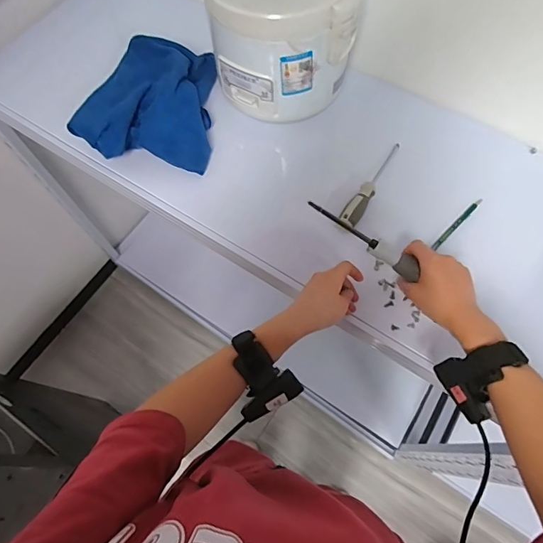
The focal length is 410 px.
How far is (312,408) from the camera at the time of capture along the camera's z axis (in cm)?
140.8

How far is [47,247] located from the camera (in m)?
1.261

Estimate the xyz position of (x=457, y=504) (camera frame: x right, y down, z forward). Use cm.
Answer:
(52.8, 65.9, 120.4)

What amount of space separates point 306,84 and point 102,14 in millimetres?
569

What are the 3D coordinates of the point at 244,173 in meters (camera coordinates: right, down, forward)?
(-0.046, -0.169, 0.701)

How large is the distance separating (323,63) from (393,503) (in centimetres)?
125.4

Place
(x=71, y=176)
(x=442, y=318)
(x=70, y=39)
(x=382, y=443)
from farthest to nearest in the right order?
(x=382, y=443)
(x=71, y=176)
(x=70, y=39)
(x=442, y=318)

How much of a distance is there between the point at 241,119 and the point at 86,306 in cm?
111.9

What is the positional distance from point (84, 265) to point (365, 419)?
41.47 inches

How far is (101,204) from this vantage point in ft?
4.255

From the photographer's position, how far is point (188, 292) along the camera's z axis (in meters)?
1.518

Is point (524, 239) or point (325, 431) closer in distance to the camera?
point (524, 239)

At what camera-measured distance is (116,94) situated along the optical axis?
0.636 m

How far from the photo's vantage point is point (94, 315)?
5.042 feet

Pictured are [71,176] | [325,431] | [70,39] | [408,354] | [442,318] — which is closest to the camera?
[442,318]

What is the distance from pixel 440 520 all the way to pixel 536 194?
3.343 ft

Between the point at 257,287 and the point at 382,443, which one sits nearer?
the point at 382,443

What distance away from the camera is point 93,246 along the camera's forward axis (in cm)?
140.2

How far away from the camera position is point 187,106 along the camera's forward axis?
2.064 feet

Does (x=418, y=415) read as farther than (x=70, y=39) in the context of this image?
Yes

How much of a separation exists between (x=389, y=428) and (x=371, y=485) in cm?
21.1

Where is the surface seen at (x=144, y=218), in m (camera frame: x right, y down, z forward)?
(-0.459, -0.195, 1.489)

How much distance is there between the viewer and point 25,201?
1.084 m
